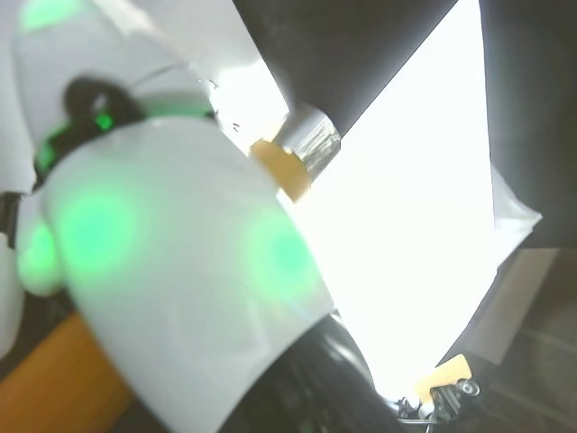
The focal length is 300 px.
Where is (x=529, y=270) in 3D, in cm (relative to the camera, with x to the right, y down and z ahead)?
(163.7, 19.4, 207.7)

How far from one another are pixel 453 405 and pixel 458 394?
0.01 meters

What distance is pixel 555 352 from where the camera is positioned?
181.3 cm

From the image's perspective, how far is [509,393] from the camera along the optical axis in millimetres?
1812

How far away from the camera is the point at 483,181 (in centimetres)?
52.3

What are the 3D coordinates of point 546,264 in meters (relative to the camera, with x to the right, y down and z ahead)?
(1.748, 0.155, 2.058)

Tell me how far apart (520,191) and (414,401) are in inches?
20.31

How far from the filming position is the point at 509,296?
204.7 centimetres

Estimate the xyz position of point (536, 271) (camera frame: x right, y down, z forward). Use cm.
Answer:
(167.5, 19.9, 205.8)

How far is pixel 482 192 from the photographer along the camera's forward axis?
533 mm

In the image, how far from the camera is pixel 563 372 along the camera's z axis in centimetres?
175.6

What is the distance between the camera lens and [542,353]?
72.21 inches

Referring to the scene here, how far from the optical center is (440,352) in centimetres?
63.7

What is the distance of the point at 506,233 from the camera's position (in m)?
0.64
